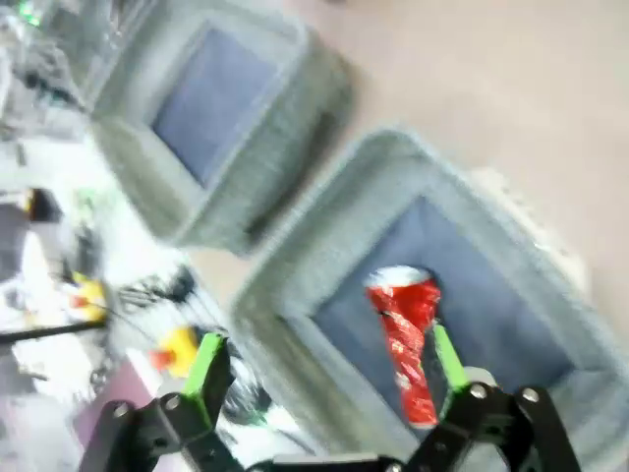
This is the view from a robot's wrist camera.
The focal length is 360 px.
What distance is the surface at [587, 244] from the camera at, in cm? 22.8 centimetres
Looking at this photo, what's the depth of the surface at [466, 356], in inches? 10.7 inches
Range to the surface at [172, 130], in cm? 43.1 centimetres
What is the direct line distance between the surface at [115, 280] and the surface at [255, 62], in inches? 25.4 inches
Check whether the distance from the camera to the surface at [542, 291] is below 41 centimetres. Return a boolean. true
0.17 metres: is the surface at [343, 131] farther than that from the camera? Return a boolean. true
